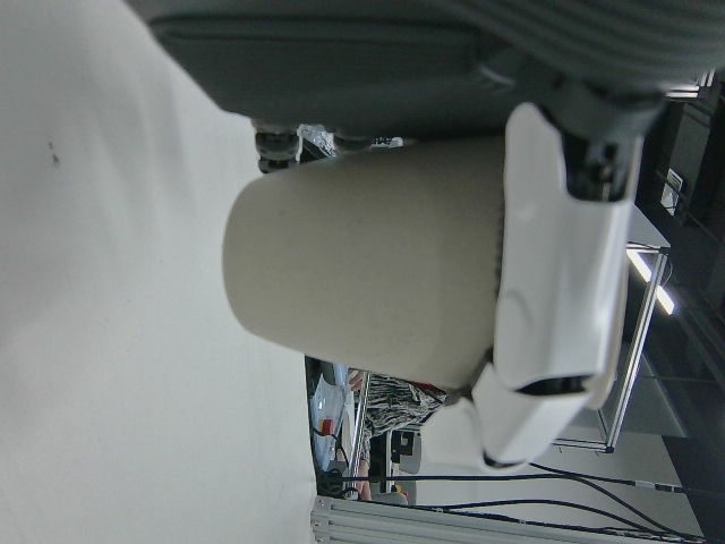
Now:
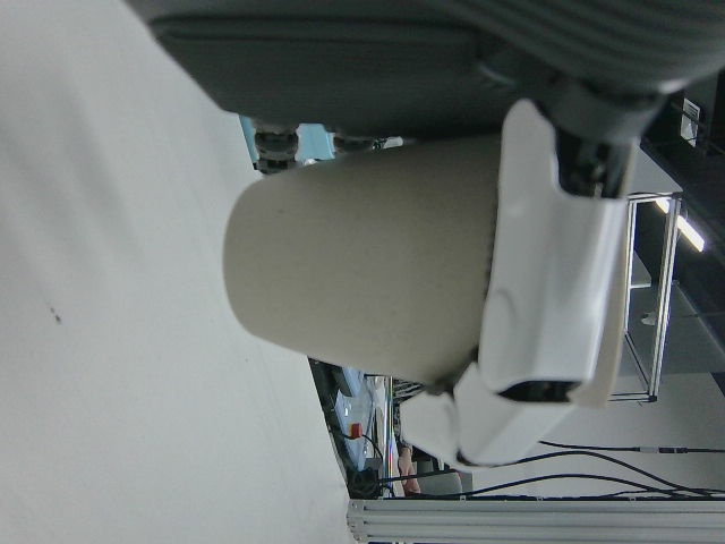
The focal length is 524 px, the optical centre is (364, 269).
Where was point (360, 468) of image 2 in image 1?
[324, 468]
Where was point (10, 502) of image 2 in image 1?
out of view
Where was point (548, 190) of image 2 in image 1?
moved
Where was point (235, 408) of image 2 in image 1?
[227, 354]
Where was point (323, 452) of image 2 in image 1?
[300, 436]
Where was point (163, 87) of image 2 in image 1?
out of view
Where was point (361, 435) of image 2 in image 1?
[331, 434]
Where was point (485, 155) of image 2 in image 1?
on the gripper
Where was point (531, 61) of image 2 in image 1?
on the gripper
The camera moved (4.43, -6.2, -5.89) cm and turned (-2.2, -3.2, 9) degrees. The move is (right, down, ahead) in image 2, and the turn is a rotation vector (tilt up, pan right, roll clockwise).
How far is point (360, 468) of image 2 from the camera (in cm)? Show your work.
Match in image 1: (324, 468)
Lens distortion: small
Corrected for the turn = (324, 468) rotated by (2.2, 3.2, -9) degrees = (383, 447)
Shift in x = 383 - 360 = 23 px
Pixels from centre = 383 - 364 = 19 px
Depth = (focal length * move right - pixels from centre * move ahead) / shift = (524 * 4.43 - 19 * (-5.89)) / 23 = (2321.32 - (-111.91)) / 23 = 2433.23 / 23 = 105.8 cm
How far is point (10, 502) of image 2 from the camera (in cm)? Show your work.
Match in image 1: out of view, so can't triangulate
Depth by eye ~ 25.2 cm
